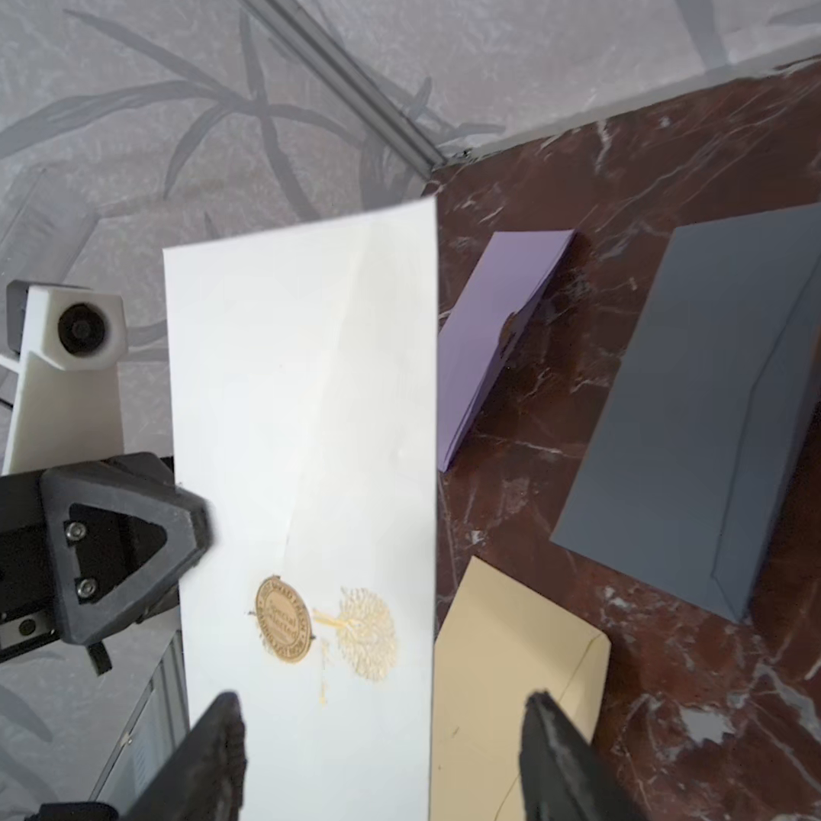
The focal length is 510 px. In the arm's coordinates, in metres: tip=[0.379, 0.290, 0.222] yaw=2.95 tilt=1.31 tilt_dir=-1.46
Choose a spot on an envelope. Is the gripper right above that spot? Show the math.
Envelope: at (305, 433)
Going straight down, the gripper lands at: (788, 817)
Gap right in the image ≈ -0.019 m
Gap up in the image ≈ 0.068 m
Image right, in the arm's axes = (cos(yaw), sin(yaw)) = (cos(2.95), sin(2.95)) = (-0.982, 0.190)
Image up, in the arm's axes = (-sin(yaw), cos(yaw)) = (-0.190, -0.982)
Move = gap right × image right + gap up × image up = -0.019 × (-0.982, 0.190) + 0.068 × (-0.190, -0.982) = (0.006, -0.070) m
New position = tip + move = (0.379, 0.290) + (0.006, -0.070) = (0.385, 0.220) m
Distance to move = √(0.006² + (-0.070)²) = 0.070 m
Lined up (within 0.02 m)? 0.070 ≥ 0.02, so no
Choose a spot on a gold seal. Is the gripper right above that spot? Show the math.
Gold seal: at (286, 616)
Going straight down, the gripper lands at: (788, 817)
Gap right in the image ≈ -0.057 m
Gap up in the image ≈ 0.036 m
Image right, in the arm's axes = (cos(yaw), sin(yaw)) = (cos(2.95), sin(2.95)) = (-0.982, 0.190)
Image up, in the arm's axes = (-sin(yaw), cos(yaw)) = (-0.190, -0.982)
Move = gap right × image right + gap up × image up = -0.057 × (-0.982, 0.190) + 0.036 × (-0.190, -0.982) = (0.049, -0.046) m
New position = tip + move = (0.379, 0.290) + (0.049, -0.046) = (0.428, 0.244) m
Distance to move = √(0.049² + (-0.046)²) = 0.067 m
Lined up (within 0.02 m)? 0.067 ≥ 0.02, so no
